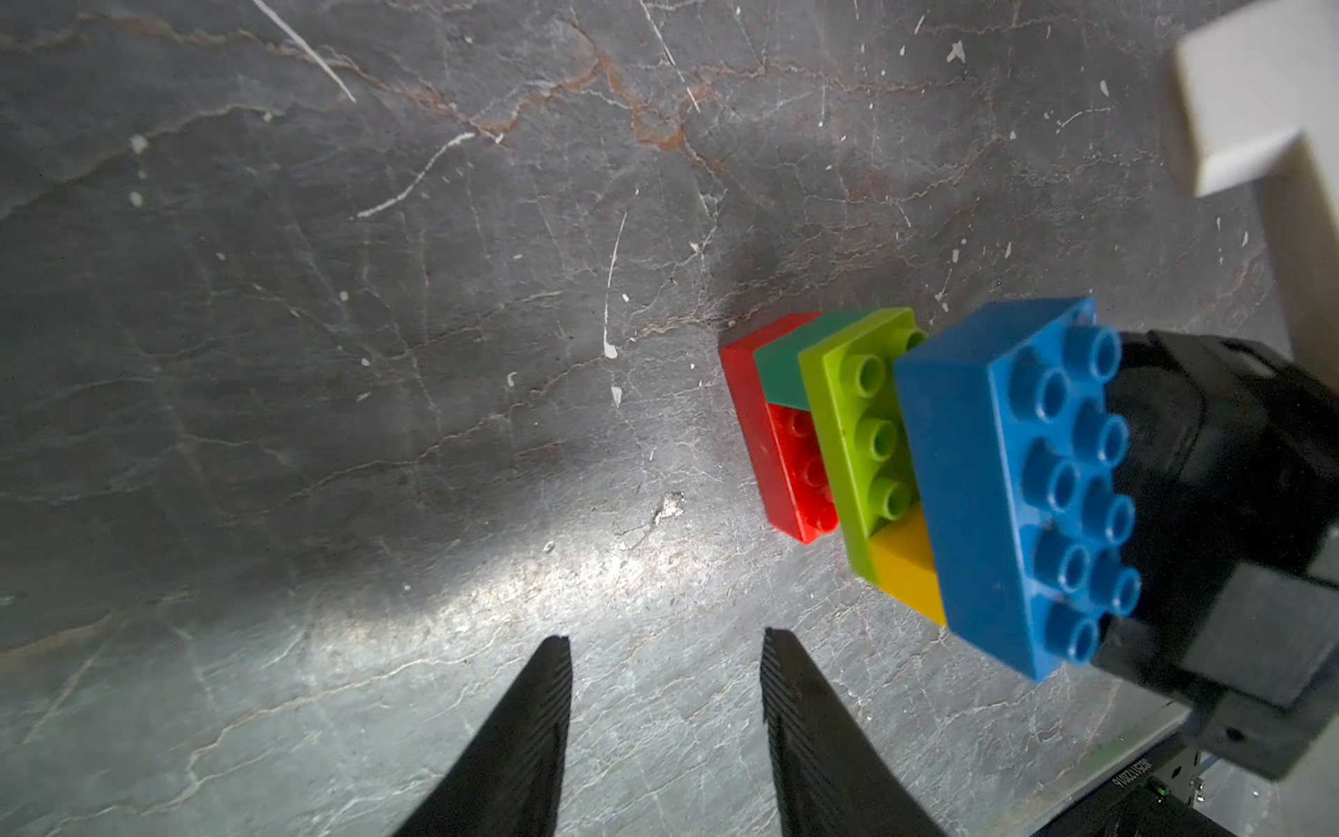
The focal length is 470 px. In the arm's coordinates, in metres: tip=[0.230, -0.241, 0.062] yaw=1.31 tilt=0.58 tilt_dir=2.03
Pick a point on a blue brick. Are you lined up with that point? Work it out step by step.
Blue brick: at (1015, 437)
Where the gripper would land: (590, 567)
Offset right in the picture ≈ 0.052 m
Offset up in the picture ≈ 0.046 m
Picture right, in the arm's axes = (cos(yaw), sin(yaw)) = (cos(1.31), sin(1.31)) = (0.258, 0.966)
Picture up, in the arm's axes = (-sin(yaw), cos(yaw)) = (-0.966, 0.258)
Move = offset right * picture right + offset up * picture up = 0.052 * (0.258, 0.966) + 0.046 * (-0.966, 0.258) = (-0.031, 0.062) m
New position = tip + move = (0.230, -0.241) + (-0.031, 0.062) = (0.199, -0.179) m
Distance to move = sqrt((-0.031)^2 + 0.062^2) = 0.069 m
Lined up (within 0.02 m)? 0.069 >= 0.02, so no
